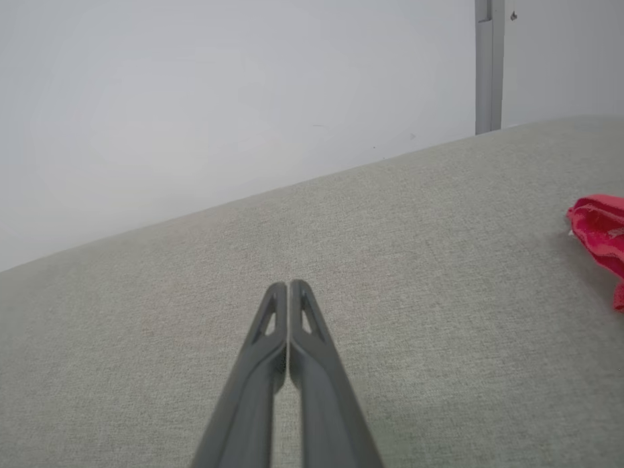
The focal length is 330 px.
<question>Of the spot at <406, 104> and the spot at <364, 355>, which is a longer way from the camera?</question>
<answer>the spot at <406, 104></answer>
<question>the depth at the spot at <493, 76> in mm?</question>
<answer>approximately 563 mm</answer>
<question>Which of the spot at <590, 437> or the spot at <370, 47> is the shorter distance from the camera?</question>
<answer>the spot at <590, 437></answer>
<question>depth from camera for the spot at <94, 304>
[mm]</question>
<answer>approximately 329 mm</answer>
